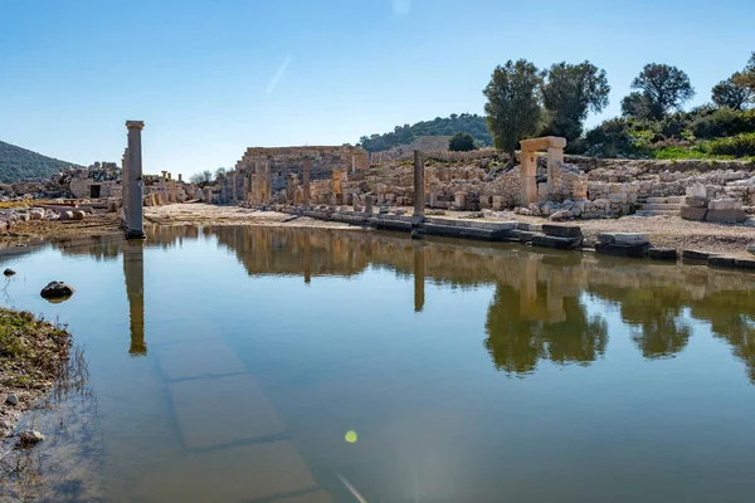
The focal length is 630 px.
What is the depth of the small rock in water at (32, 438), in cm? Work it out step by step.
Edges: (18, 438), (43, 438)
Real span ≈ 18.0 cm
Apparent span = 43 − 18 = 25 px
Depth = focal length × real span / apparent span = 630 × 18.0 / 25 = 453.6 cm
